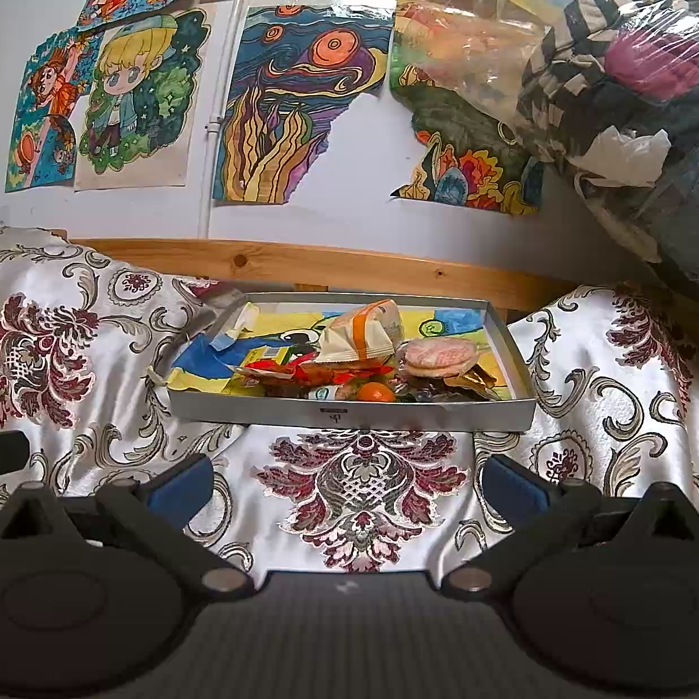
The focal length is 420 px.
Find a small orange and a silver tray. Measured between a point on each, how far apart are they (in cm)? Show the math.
Small orange: pixel (373, 391), depth ≈ 37.7 cm
Silver tray: pixel (512, 416), depth ≈ 35.9 cm
Offset in the image plane ≈ 12.8 cm
Depth offset = 37.7 - 35.9 = 1.8 cm
Distance = sqrt(offset in the image plane^2 + depth offset^2) = sqrt(12.8^2 + 1.8^2) = 12.9 cm
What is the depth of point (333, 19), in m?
0.536
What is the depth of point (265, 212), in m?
0.636
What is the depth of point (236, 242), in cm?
58.8
